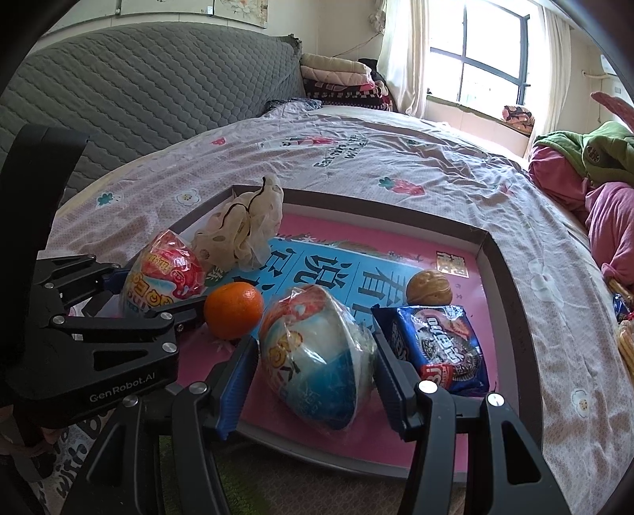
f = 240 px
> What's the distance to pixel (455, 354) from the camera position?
0.108 m
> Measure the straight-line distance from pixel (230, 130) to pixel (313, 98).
1.273 m
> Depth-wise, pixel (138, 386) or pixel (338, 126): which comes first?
pixel (138, 386)
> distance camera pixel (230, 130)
0.609 m
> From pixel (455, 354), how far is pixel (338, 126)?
0.722 m
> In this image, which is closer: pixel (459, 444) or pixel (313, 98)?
pixel (459, 444)
